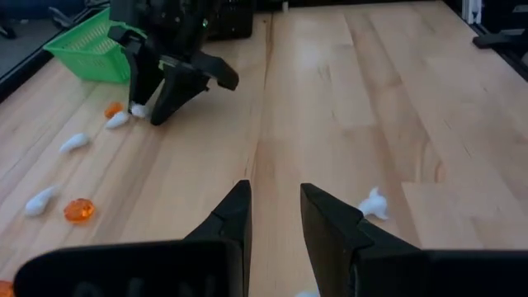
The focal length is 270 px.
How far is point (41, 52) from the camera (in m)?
0.458
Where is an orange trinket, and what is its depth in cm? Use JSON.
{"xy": [79, 209], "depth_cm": 24.6}
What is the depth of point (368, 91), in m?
0.342
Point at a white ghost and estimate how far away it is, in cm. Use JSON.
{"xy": [373, 205], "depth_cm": 22.6}
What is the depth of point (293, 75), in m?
0.379
